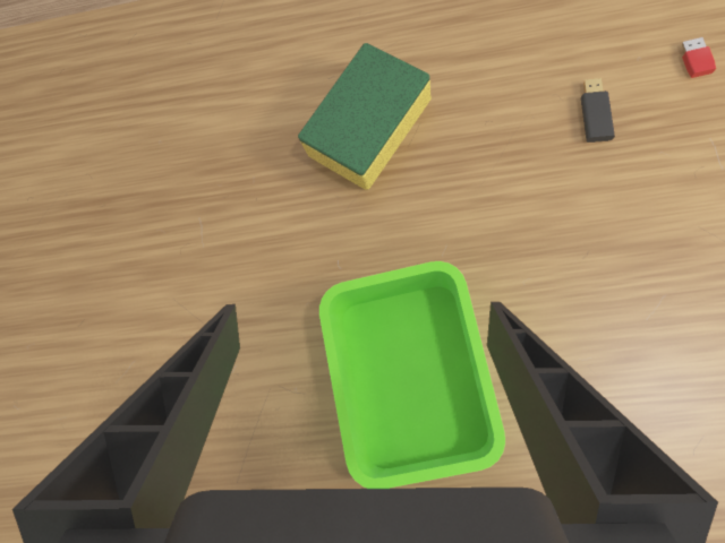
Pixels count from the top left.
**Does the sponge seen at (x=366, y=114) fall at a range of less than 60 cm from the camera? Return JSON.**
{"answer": true}

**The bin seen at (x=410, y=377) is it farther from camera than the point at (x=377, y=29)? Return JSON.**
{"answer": false}

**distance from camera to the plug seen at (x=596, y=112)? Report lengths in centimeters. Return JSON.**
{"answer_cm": 39.9}

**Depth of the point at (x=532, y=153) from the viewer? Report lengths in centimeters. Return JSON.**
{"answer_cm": 40.8}

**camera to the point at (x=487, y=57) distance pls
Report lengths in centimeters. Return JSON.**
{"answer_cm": 43.2}

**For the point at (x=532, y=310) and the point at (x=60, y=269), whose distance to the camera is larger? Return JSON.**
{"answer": "point at (x=60, y=269)"}

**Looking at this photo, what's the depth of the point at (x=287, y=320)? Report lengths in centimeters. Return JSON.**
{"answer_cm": 40.6}

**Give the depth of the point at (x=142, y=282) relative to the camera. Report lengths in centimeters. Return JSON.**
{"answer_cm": 43.1}

